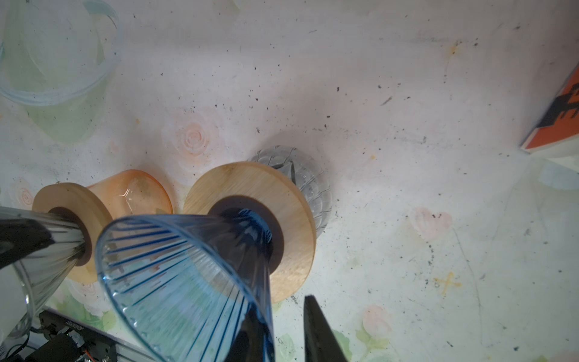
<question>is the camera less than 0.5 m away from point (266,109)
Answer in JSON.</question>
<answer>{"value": true}</answer>
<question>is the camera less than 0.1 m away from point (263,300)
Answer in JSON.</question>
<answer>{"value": true}</answer>
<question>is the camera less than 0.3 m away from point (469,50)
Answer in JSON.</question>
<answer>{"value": true}</answer>
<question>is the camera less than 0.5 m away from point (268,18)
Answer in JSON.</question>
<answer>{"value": true}</answer>
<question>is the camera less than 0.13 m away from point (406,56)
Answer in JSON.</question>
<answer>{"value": false}</answer>
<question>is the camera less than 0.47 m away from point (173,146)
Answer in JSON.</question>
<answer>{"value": true}</answer>
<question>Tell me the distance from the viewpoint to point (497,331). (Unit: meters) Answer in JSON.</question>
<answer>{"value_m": 0.216}</answer>
